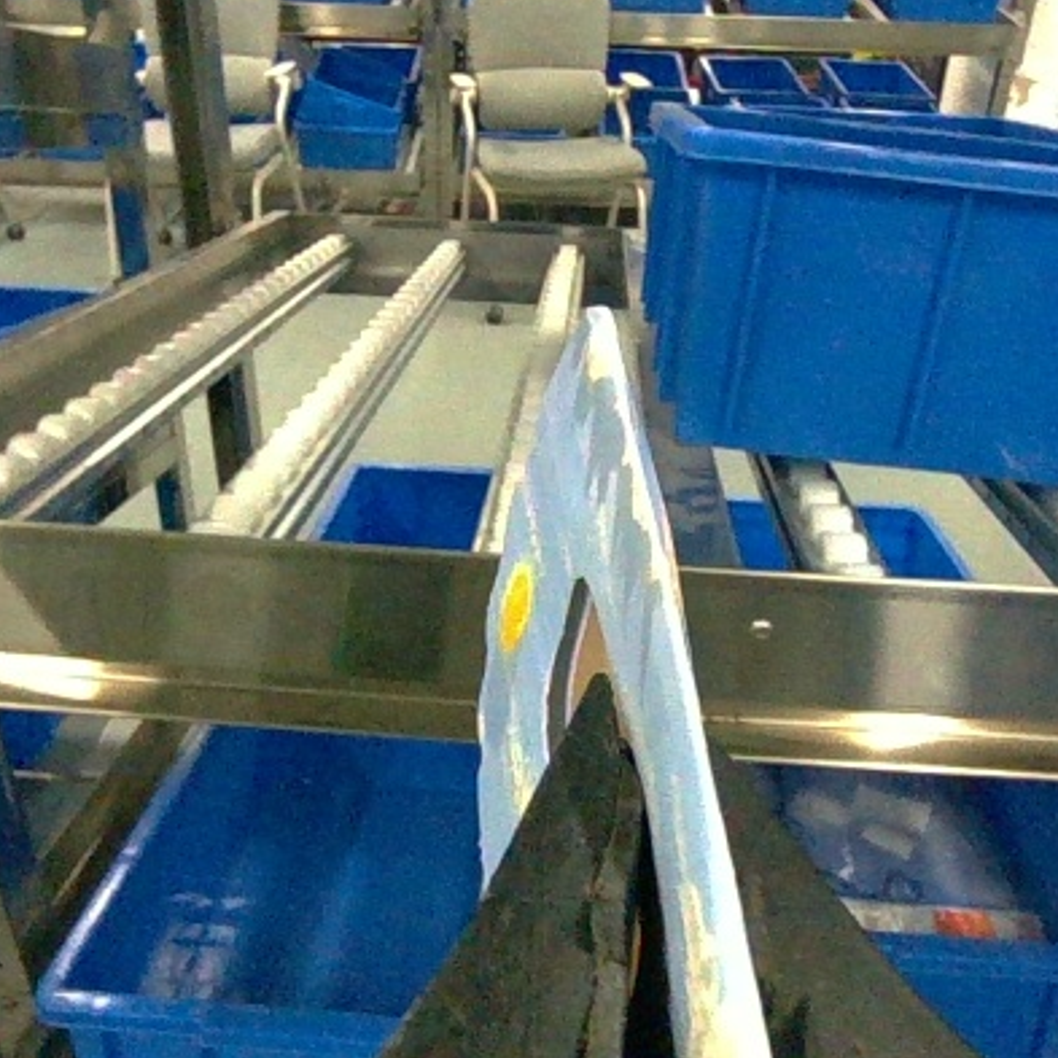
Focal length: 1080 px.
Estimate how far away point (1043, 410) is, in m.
0.597
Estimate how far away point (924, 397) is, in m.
0.597
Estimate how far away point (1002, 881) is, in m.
1.062
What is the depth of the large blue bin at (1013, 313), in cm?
60.0
